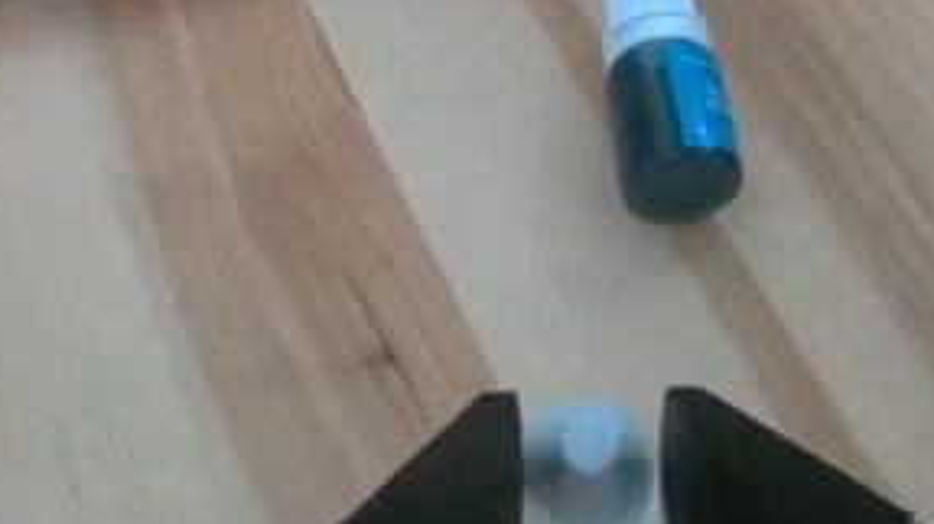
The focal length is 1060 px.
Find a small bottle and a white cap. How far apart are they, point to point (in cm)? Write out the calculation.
Small bottle: at (668, 96), depth ≈ 16.3 cm
White cap: at (652, 11), depth ≈ 17.4 cm
Gap in the image plane ≈ 1.5 cm
Depth gap = 17.4 − 16.3 = 1.1 cm
Distance = √(gap in the image plane² + depth gap²) = √(1.5² + 1.1²) = 1.9 cm
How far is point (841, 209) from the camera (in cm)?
17.2
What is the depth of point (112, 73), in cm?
18.5
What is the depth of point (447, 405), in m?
0.157
